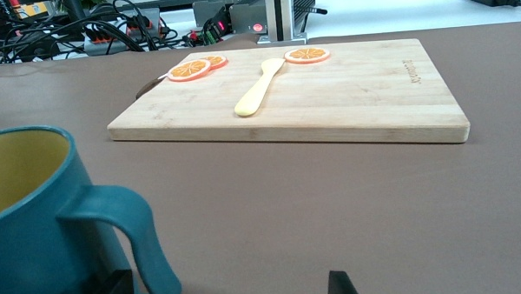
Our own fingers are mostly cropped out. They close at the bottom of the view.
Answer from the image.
Quick one: lateral offset from the jaws to the cup at (45, 243)? A rough figure will do. Answer in a sentence.
Measured left/right from the fingertips, the cup at (45, 243) sits 62mm to the left.
my fingertips and the handle at (116, 206), less than 200mm apart?
yep
